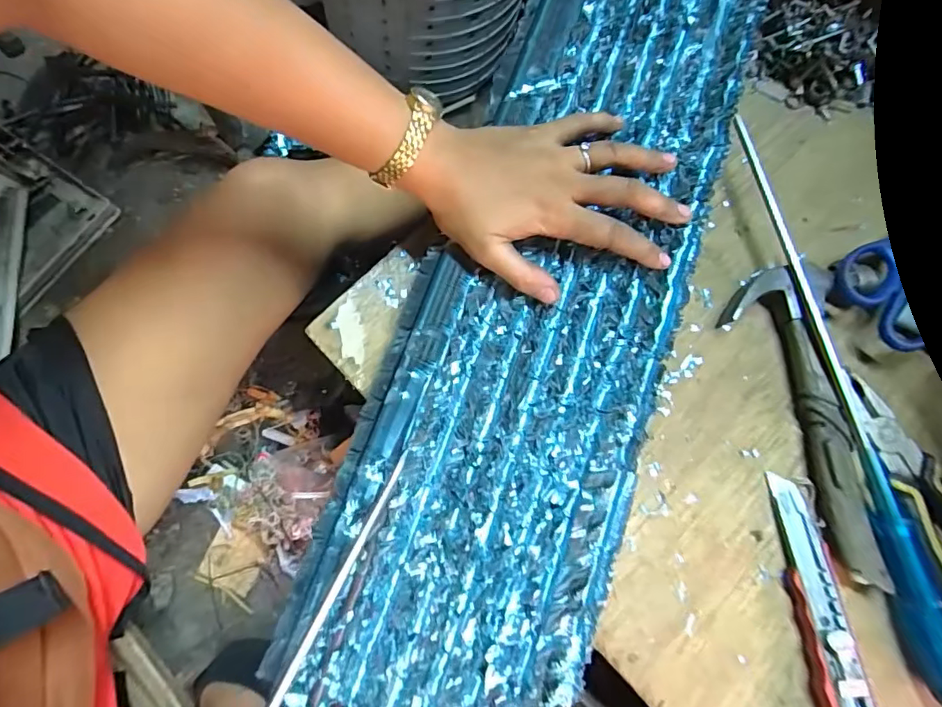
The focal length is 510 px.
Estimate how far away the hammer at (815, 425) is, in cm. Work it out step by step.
Edges: (755, 272), (883, 594)
True size parallel to the image plane ≈ 22.9 cm
Apparent size = √((883 - 755)² + (594 - 272)²) = 347 px
Depth = focal length · true size / apparent size = 510 · 22.9 / 347 = 33.7 cm
